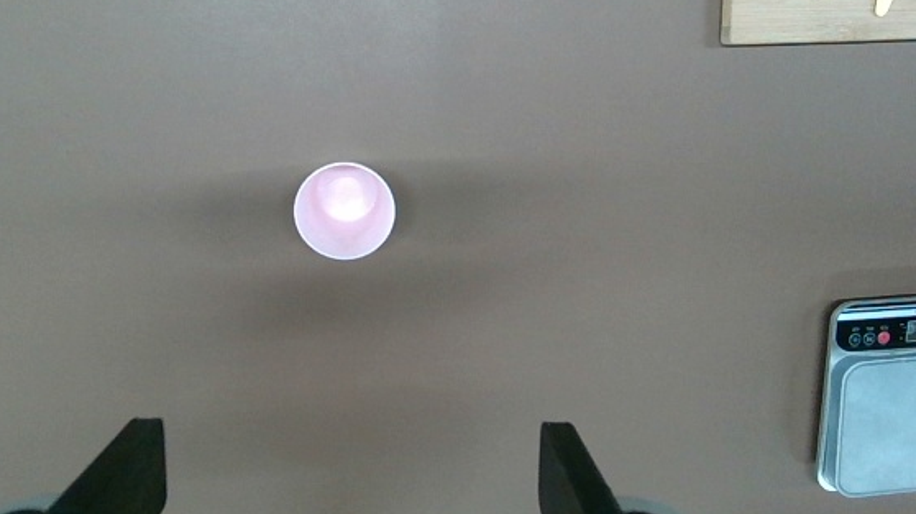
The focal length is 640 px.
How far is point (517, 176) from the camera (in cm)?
57.6
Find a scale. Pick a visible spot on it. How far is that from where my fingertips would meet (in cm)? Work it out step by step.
Where the fingertips would meet: at (355, 436), depth ~ 16.4 cm
Scale: at (867, 439), depth ~ 61.8 cm
Ahead = object depth - fingertip depth = 61.8 - 16.4 = 45.4 cm
Right of the fingertips ~ 47.3 cm
Down from the fingertips ~ 17.7 cm
Total distance = sqrt(ahead**2 + right**2 + down**2) = sqrt(45.4**2 + 47.3**2 + 17.7**2) = 67.9 cm
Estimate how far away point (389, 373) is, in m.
0.602
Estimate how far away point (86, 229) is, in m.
0.557
